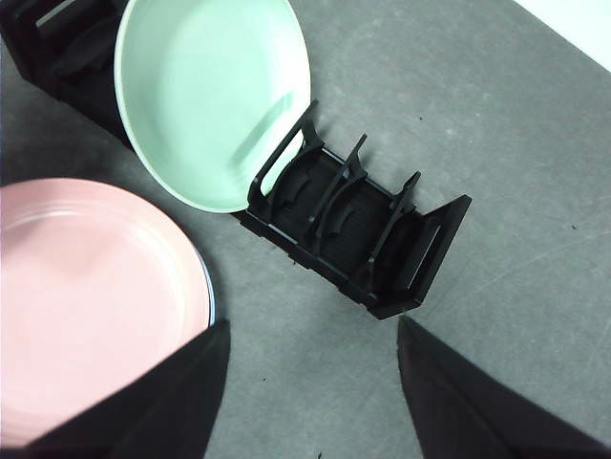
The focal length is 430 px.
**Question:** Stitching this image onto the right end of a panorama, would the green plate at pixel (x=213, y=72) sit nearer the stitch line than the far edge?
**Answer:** yes

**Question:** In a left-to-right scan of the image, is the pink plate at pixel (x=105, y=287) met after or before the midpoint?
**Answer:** before

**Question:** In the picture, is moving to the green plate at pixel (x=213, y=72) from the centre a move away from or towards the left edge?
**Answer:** towards

